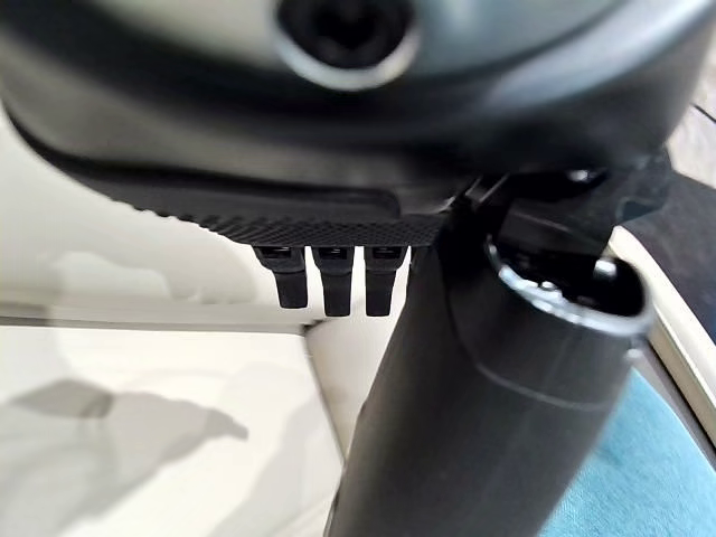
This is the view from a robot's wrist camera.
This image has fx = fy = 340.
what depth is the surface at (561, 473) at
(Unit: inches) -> 2.6 inches
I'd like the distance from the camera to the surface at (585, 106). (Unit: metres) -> 0.047 metres
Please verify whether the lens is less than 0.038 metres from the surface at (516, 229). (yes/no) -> No
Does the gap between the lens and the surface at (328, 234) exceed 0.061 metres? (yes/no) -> Yes
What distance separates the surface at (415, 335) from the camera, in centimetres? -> 7.1 centimetres
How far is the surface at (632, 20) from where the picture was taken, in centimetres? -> 3.9 centimetres
